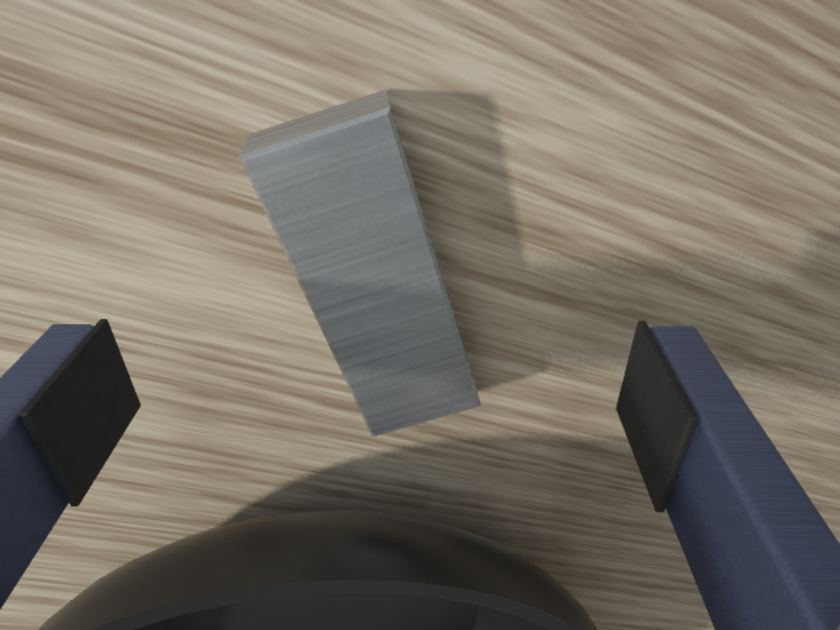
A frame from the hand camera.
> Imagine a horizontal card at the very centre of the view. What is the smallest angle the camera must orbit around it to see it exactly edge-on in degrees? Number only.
57
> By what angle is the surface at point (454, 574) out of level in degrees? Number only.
87
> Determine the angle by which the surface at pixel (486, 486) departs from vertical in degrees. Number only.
90
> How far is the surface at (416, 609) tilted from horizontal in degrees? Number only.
0
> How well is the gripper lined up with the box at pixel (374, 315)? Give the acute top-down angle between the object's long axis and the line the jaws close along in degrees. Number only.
75
